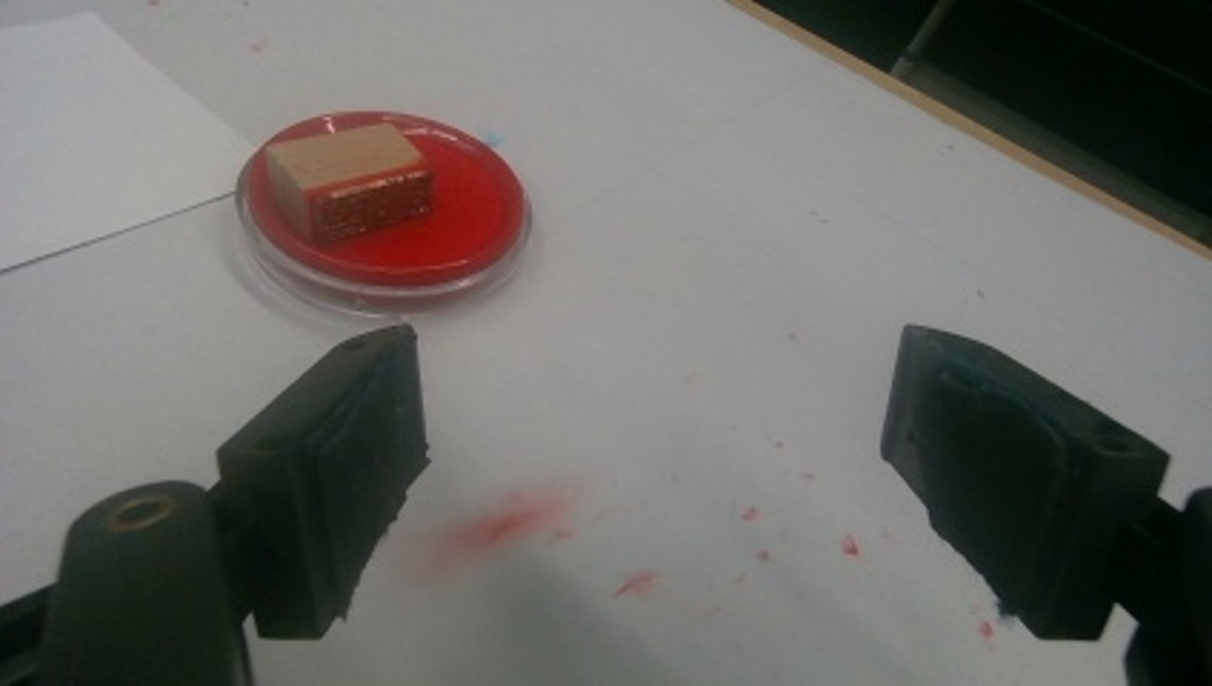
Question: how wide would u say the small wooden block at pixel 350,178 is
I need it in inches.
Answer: About 1.5 in, judging by the image.

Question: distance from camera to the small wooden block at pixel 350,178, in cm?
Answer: The small wooden block at pixel 350,178 sits about 15.4 cm away.

